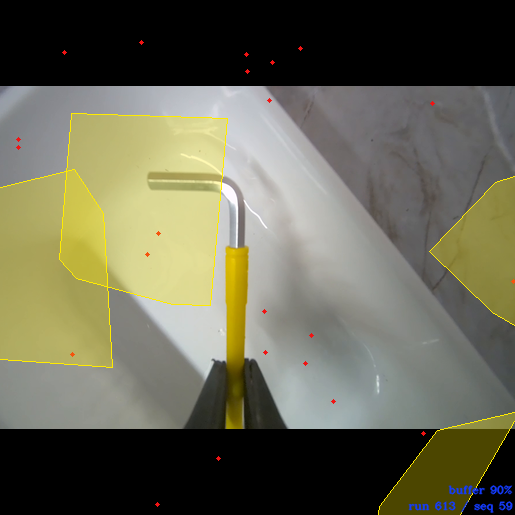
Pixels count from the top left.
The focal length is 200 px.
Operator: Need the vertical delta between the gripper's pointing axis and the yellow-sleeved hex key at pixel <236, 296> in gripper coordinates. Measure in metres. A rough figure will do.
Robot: 0.04 up
